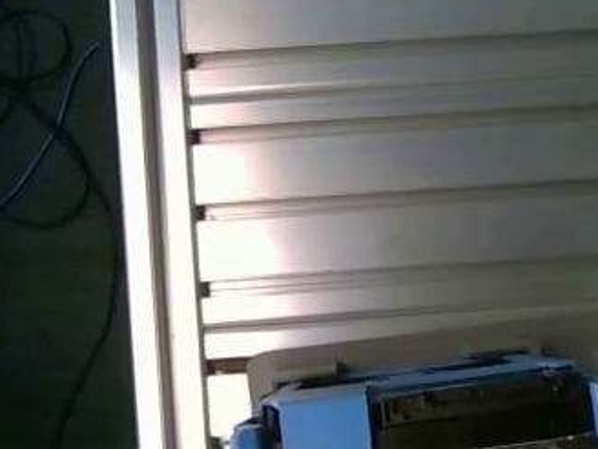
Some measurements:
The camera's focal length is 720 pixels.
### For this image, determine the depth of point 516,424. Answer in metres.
0.21

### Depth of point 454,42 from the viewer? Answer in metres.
0.38

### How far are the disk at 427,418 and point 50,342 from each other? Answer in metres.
1.12

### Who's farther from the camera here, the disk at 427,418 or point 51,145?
point 51,145

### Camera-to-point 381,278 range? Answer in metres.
0.37

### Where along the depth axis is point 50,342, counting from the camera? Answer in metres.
1.22

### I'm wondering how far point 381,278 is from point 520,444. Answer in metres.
0.17

